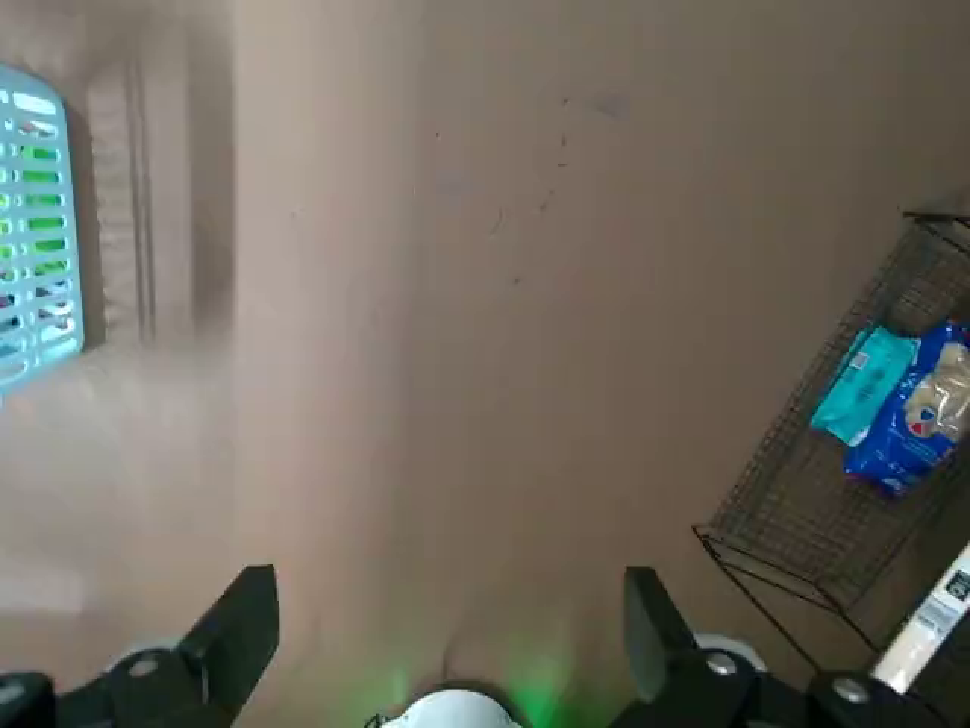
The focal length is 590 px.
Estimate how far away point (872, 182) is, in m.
0.569
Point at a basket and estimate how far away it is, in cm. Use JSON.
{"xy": [38, 228], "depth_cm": 49.1}
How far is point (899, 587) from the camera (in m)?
0.699
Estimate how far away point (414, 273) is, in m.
0.577
